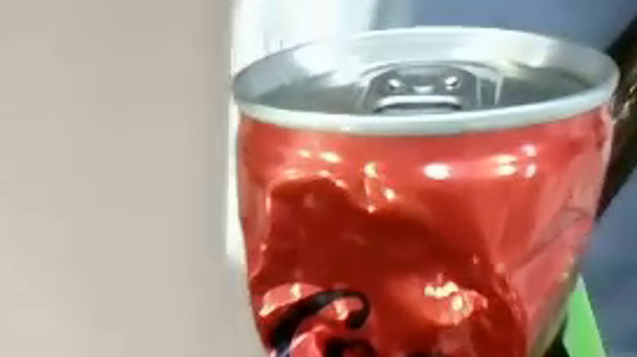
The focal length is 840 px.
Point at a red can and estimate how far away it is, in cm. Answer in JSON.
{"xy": [421, 164], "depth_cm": 10.9}
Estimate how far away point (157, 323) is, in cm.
40.5
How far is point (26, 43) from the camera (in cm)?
40.0
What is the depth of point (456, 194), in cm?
11.0
